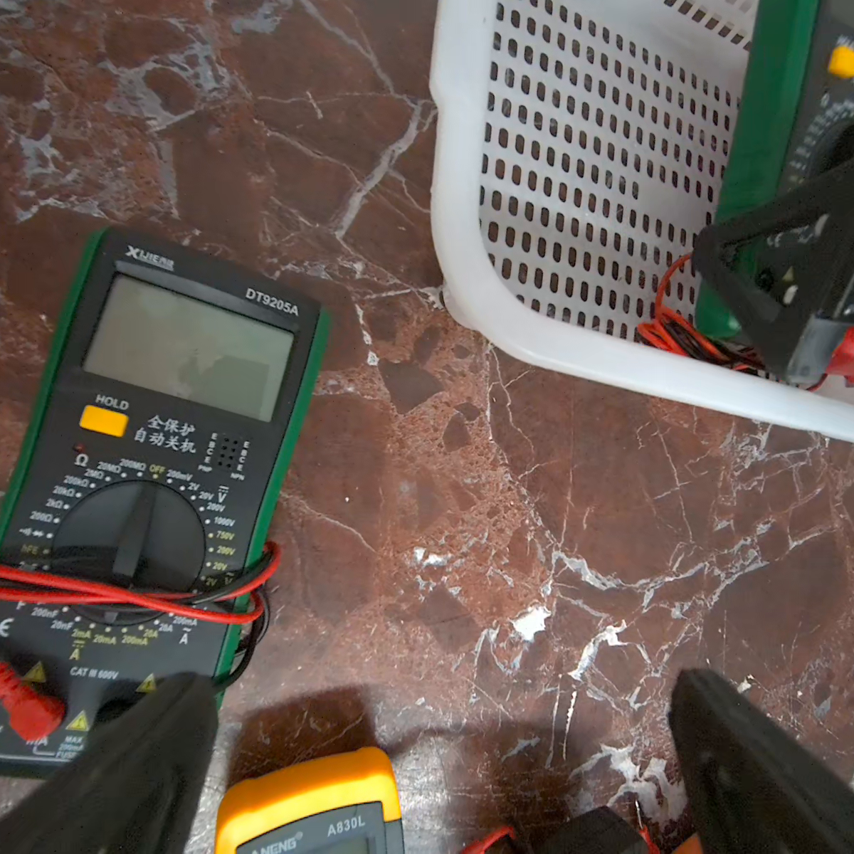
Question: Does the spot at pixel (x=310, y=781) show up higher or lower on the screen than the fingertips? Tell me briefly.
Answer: In the picture, the spot at pixel (x=310, y=781) appears lower than the fingertips.

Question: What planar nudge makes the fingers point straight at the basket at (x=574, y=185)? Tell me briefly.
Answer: It needs 7.3 cm to the right and 7.9 cm up.

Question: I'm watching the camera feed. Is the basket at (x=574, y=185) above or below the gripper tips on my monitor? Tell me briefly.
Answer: In the image, the basket at (x=574, y=185) is above the gripper tips.

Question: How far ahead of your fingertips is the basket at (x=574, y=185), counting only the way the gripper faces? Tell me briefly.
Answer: Estimated 22.5 cm.

